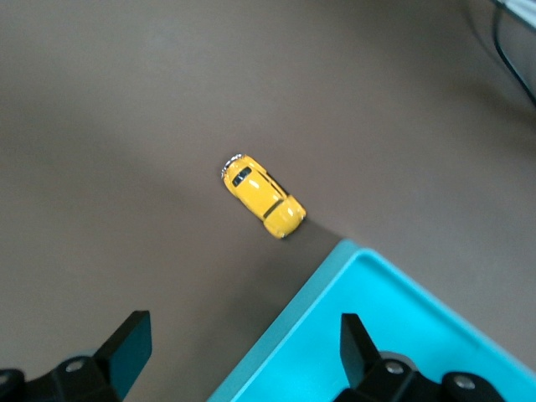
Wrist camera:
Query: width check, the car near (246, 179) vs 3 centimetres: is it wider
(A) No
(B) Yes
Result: B
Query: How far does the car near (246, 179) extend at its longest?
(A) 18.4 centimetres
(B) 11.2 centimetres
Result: B
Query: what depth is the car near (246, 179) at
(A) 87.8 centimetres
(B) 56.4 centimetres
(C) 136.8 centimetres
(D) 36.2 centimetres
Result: D
